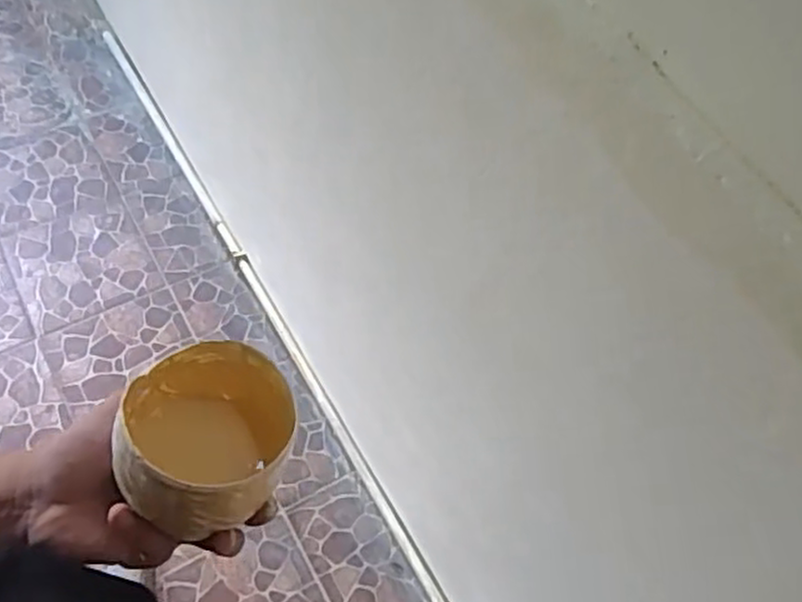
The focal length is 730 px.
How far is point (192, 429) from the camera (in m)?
0.357
